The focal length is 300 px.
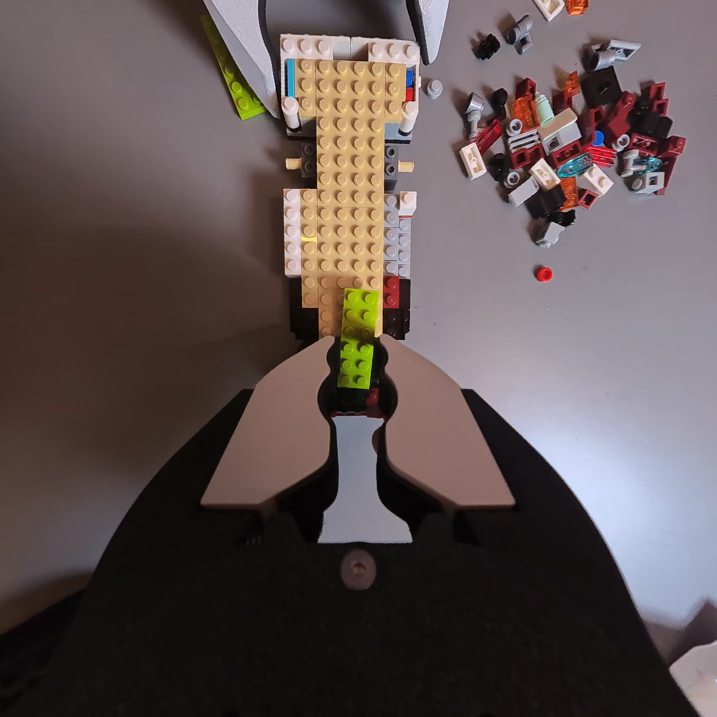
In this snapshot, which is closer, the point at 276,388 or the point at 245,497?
the point at 245,497

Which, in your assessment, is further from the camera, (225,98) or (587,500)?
(587,500)

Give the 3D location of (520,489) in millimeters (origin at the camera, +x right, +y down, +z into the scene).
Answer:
(35, 29, 66)

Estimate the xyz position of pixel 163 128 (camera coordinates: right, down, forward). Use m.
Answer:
(-0.101, -0.119, 0.156)

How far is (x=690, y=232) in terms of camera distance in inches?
6.80

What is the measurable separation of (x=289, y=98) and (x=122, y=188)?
0.326 ft

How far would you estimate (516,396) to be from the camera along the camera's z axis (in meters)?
0.18

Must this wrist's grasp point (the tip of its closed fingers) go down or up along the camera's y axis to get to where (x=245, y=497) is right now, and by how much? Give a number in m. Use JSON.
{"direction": "down", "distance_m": 0.038}

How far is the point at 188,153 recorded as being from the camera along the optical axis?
0.16 metres

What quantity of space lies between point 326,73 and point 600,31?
5.92 inches

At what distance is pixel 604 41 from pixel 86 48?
26.7 cm

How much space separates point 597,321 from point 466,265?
0.278ft

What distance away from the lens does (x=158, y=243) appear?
0.16 metres

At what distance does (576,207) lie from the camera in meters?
0.17

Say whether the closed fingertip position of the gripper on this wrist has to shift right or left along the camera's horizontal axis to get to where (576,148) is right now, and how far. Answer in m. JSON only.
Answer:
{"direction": "right", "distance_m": 0.117}

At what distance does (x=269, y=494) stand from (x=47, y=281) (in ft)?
0.62

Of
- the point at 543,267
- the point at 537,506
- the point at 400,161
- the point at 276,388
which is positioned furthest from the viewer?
the point at 543,267

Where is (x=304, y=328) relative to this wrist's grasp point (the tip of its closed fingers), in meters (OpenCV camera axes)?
(-0.027, -0.007, 0.009)

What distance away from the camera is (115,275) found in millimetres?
162

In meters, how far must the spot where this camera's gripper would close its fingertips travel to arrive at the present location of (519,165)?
0.13

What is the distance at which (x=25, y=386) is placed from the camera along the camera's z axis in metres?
0.17

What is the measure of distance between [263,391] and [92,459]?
0.15 metres

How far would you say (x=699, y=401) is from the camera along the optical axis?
184 mm

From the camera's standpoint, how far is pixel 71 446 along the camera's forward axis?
0.17 meters

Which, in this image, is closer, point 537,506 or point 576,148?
point 537,506

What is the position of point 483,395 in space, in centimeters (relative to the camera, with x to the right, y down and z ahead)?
(7.4, 2.2, 17.8)

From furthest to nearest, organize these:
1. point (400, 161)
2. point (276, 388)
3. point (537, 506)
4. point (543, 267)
point (543, 267)
point (400, 161)
point (276, 388)
point (537, 506)
